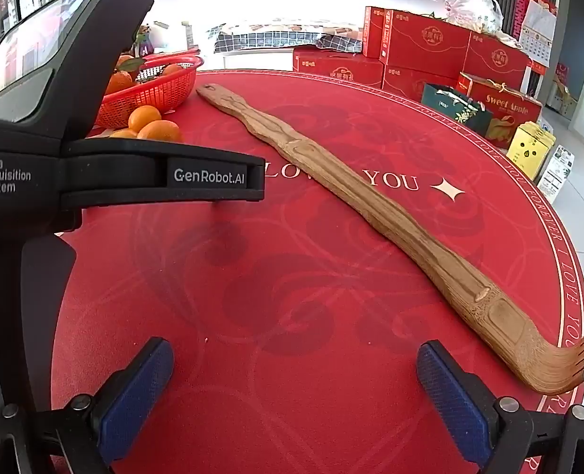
**Question:** How far off is the surface at x=55, y=349 from whoever took this picture?
[A] 0.106 m [B] 0.063 m
**Answer:** A

**Question:** Distance to the basket at x=159, y=88 exceeds distance to the surface at x=450, y=189 by how much?
[A] 0.058 m [B] 0.038 m [C] 0.090 m
**Answer:** A

**Question:** Need depth of the surface at x=195, y=51 from the camera.
[A] 11.259 m [B] 2.767 m [C] 5.582 m [D] 1.372 m
**Answer:** D

**Question:** Which is closer to the camera if you compare the surface at x=296, y=85 and the surface at x=193, y=455?
[A] the surface at x=193, y=455 [B] the surface at x=296, y=85
**Answer:** A

**Question:** Find the depth of the surface at x=153, y=390.
[A] 0.087 m [B] 0.043 m
**Answer:** A

